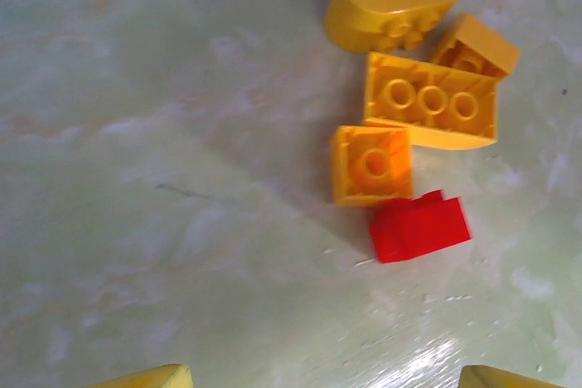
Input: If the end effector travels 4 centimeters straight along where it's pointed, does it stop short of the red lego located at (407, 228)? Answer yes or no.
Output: yes
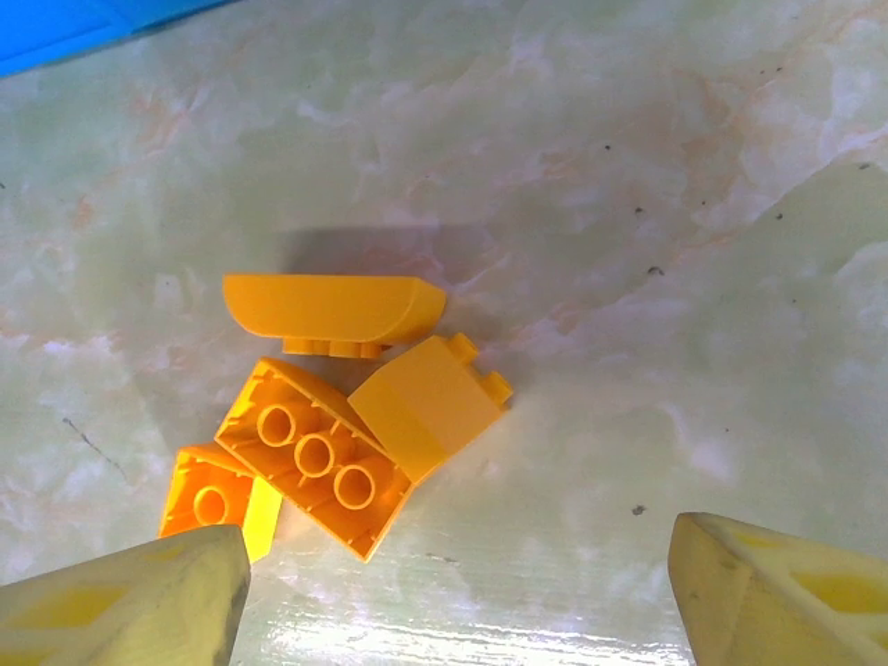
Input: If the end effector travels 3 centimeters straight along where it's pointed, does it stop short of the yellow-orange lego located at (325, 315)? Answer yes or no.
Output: yes
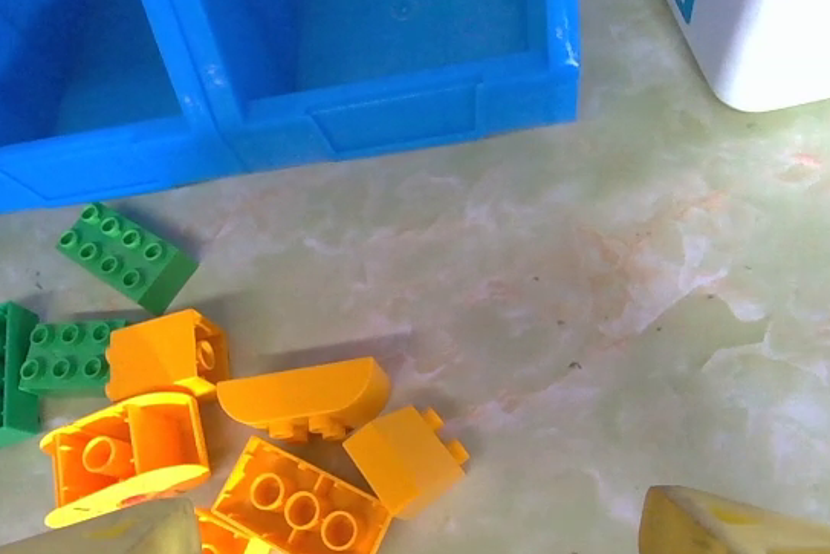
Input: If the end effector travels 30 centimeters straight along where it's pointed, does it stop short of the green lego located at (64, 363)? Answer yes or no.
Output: no
